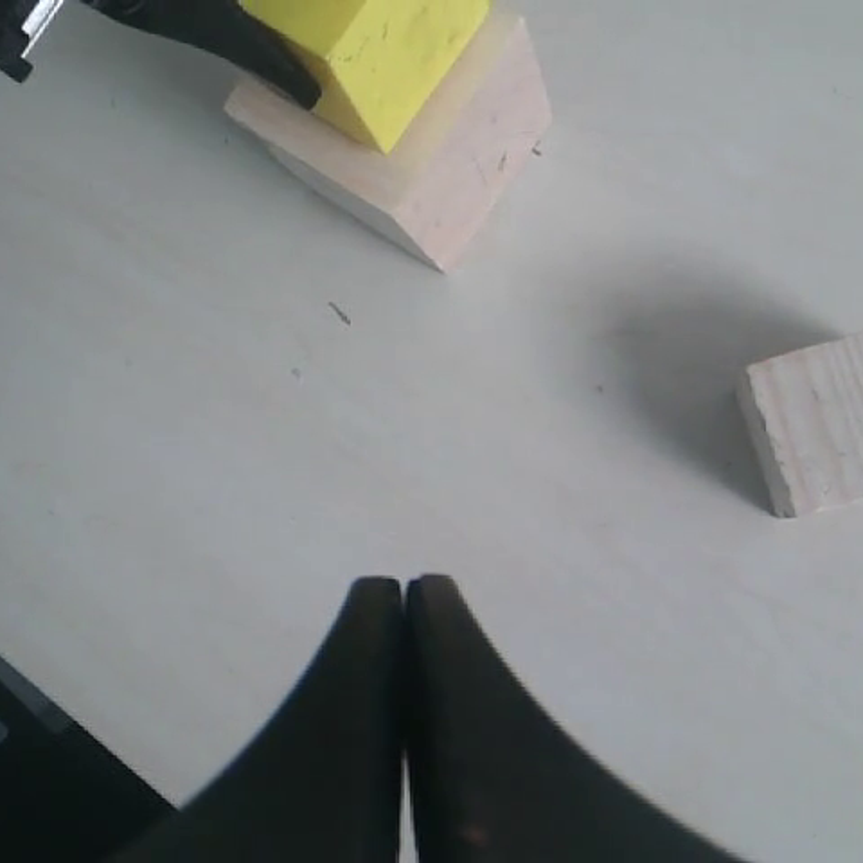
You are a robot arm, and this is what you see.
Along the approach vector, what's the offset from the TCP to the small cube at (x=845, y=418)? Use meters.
0.155 meters
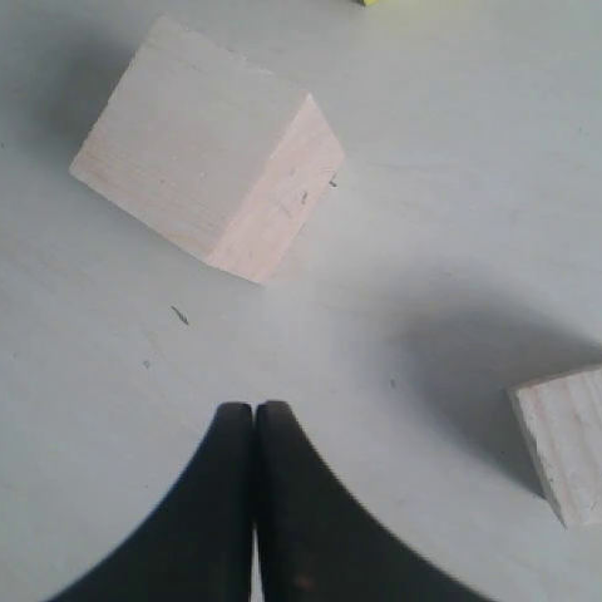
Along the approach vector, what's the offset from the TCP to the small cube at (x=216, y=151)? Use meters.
0.152 meters
